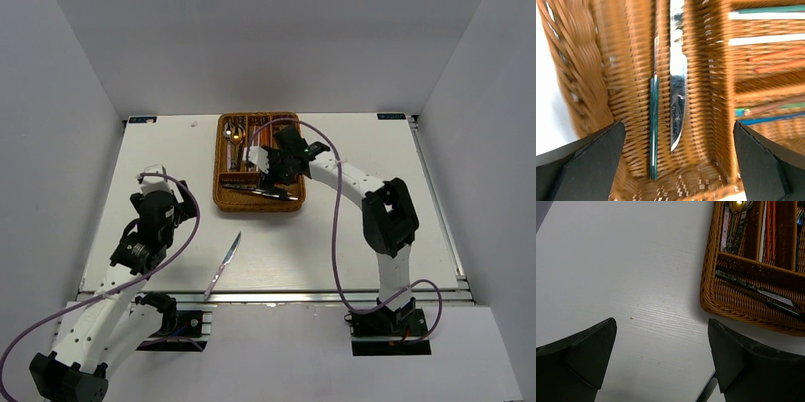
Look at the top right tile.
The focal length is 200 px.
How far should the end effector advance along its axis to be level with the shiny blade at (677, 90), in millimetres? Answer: 64 millimetres
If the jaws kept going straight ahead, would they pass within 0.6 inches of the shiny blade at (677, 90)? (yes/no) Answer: no
